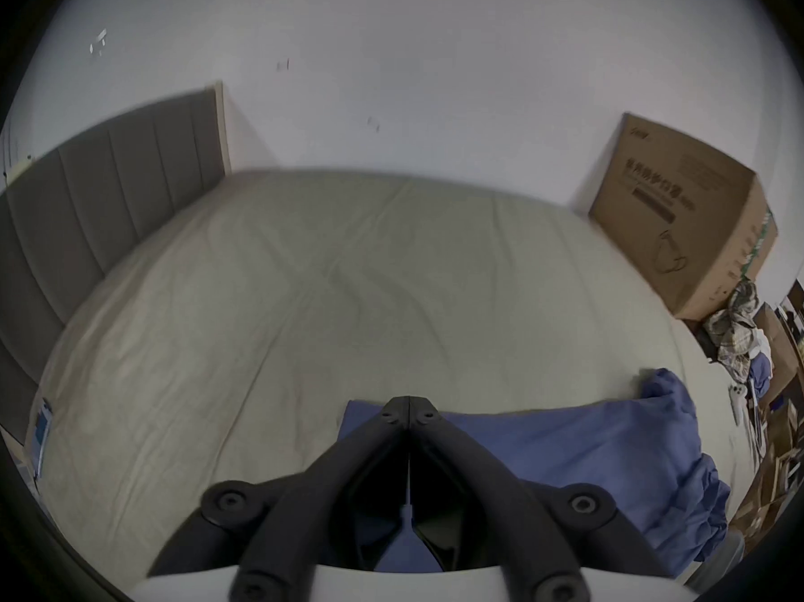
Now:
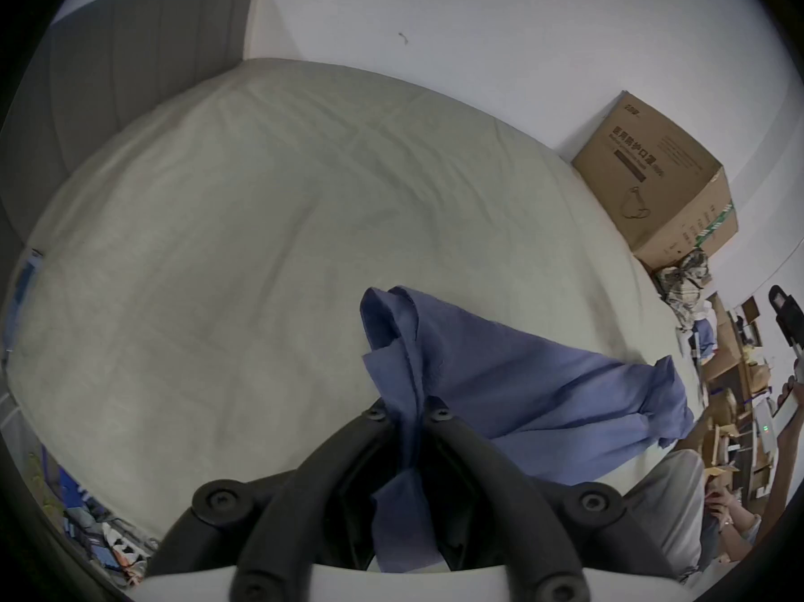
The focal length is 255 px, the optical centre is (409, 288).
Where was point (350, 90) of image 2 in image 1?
[313, 206]
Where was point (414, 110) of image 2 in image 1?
[386, 218]
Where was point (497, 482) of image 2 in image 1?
on the gripper
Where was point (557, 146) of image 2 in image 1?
[570, 200]
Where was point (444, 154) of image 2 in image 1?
[413, 290]
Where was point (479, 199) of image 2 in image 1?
[454, 363]
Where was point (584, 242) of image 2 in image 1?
[613, 354]
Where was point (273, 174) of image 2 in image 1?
[202, 378]
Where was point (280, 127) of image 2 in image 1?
[219, 294]
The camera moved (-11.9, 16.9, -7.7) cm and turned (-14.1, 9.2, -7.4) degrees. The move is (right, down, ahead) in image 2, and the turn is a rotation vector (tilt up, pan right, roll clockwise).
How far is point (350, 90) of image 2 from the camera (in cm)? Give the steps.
In image 1: (313, 206)
Lens distortion: too large to triangulate
Depth ≈ 53.0 cm
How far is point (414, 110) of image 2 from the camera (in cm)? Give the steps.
In image 1: (386, 218)
Lens distortion: too large to triangulate
Depth ≈ 56.1 cm
